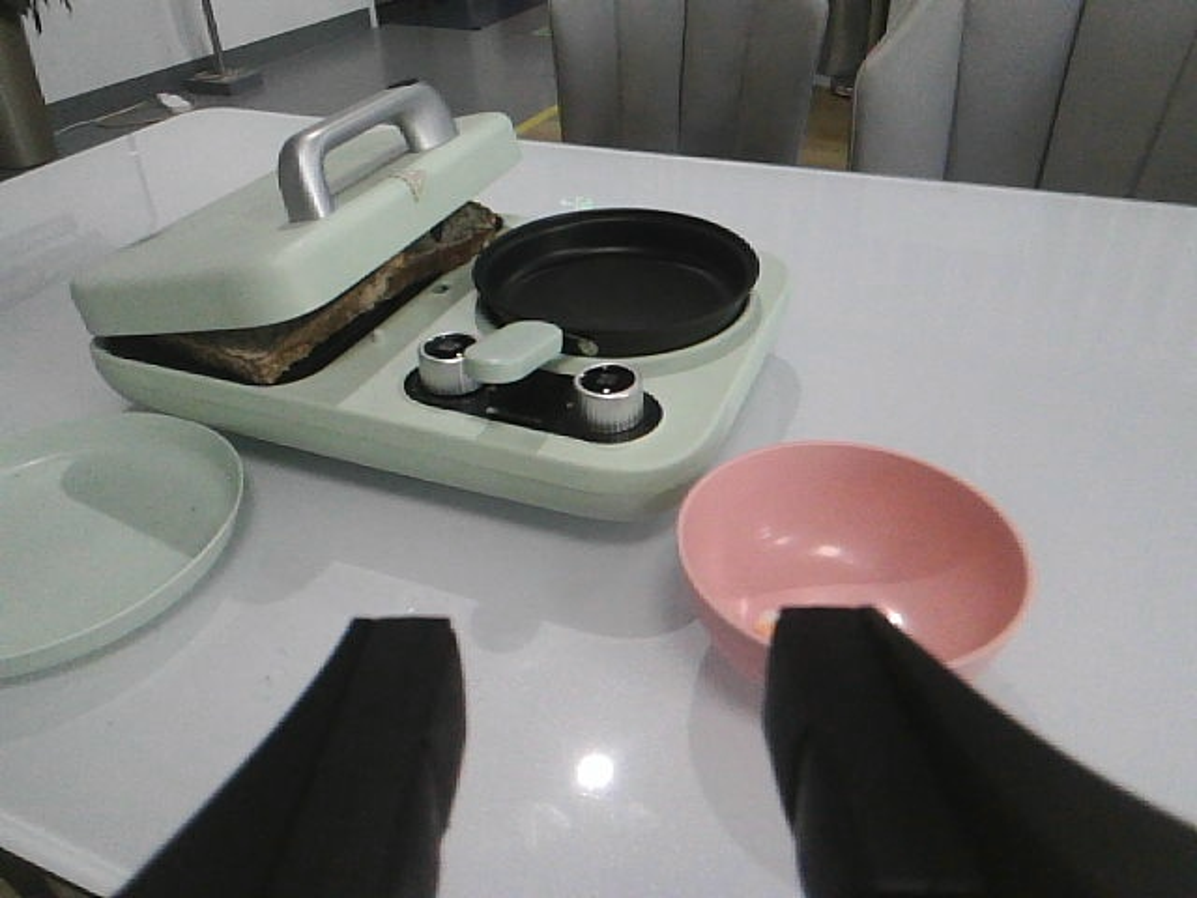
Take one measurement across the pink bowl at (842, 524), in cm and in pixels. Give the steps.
Physical size ~ 13.0 cm
Opposite edges: (683, 563), (1026, 554)
Size in the image = sqrt((1026 - 683)**2 + (563 - 554)**2) = 343 px
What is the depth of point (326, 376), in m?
0.471
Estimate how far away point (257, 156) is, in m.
0.961
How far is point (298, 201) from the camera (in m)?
0.453
